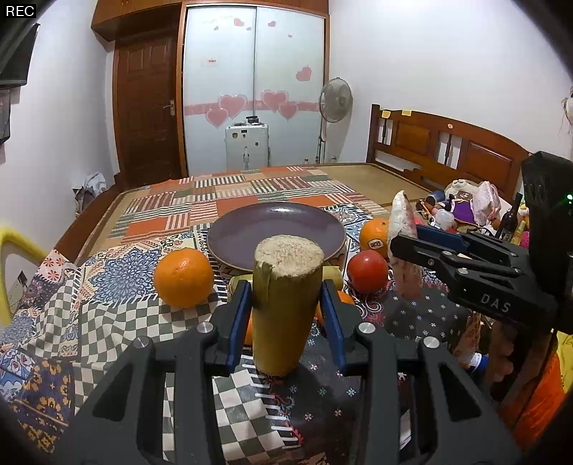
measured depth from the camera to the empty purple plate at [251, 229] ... 34.2 cm
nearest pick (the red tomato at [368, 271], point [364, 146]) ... The red tomato at [368, 271]
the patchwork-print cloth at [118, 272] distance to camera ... 25.1 cm
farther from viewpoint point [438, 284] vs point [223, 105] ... Point [223, 105]
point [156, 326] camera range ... 18.2 cm
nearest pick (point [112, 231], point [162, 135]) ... Point [112, 231]
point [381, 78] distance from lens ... 134.0 cm
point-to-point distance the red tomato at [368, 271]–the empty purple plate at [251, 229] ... 19.4 cm
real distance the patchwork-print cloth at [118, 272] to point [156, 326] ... 13.9 cm
